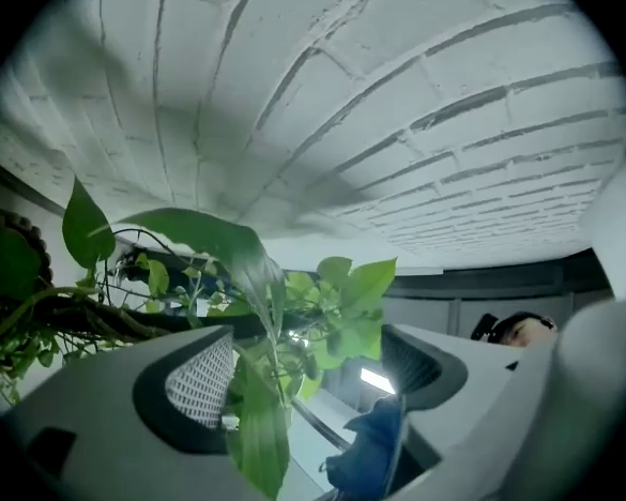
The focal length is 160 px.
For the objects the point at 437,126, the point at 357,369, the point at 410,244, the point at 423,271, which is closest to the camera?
the point at 437,126

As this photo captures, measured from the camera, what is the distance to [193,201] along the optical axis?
37.0 centimetres

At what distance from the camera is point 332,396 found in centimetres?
279.2

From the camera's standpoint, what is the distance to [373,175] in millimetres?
248

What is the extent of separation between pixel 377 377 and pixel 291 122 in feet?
9.681

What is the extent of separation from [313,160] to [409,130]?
13.9 cm

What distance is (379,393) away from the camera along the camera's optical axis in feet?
7.027

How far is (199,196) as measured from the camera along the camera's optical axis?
13.49 inches

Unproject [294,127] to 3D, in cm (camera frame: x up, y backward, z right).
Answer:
(15.0, -16.9, -2.2)

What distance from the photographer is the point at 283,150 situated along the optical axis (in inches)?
8.18

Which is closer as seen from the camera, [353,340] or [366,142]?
[366,142]

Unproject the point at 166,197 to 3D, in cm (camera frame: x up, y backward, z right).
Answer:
(14.5, -33.8, -40.1)

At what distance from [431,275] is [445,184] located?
2341 millimetres

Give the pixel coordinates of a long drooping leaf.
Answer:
[257, 427]

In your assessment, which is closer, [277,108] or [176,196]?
[277,108]

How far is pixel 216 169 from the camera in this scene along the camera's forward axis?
24.7 centimetres

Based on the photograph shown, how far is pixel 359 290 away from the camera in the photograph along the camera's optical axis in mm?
443

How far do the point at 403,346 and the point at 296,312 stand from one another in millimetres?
564
